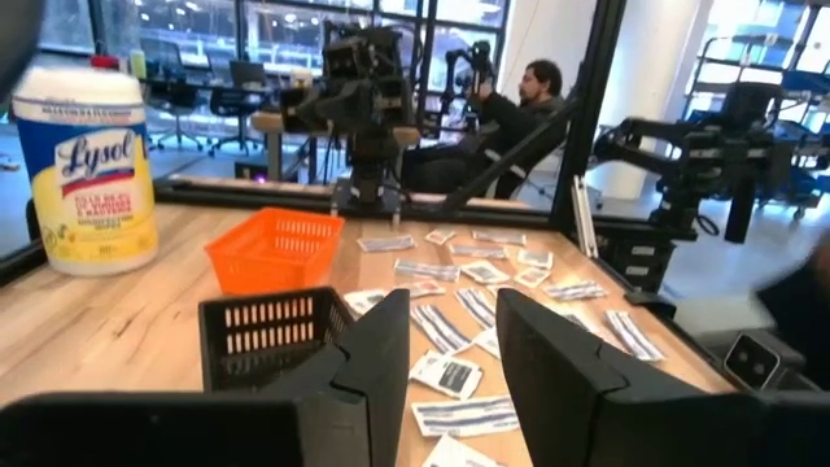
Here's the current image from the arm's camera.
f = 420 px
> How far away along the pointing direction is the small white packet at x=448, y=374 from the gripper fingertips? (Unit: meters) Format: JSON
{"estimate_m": 0.214}
